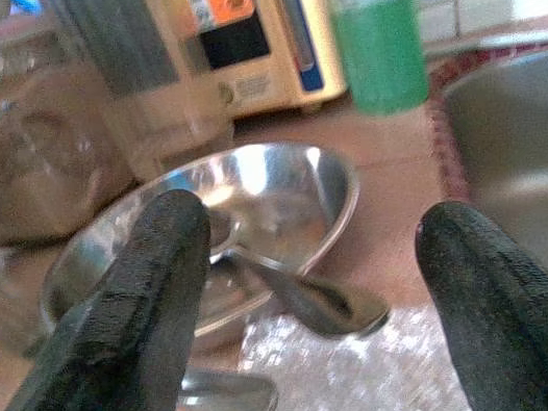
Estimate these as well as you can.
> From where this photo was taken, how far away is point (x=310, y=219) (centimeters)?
Its depth is about 22.3 centimeters.
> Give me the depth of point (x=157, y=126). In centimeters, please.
Depth: 33.5 centimeters.
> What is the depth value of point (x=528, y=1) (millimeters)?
I'd say 411 millimeters.
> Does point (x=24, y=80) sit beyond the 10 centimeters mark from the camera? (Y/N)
Y
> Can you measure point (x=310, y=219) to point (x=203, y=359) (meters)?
~0.091 meters
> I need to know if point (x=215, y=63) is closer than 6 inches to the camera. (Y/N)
N
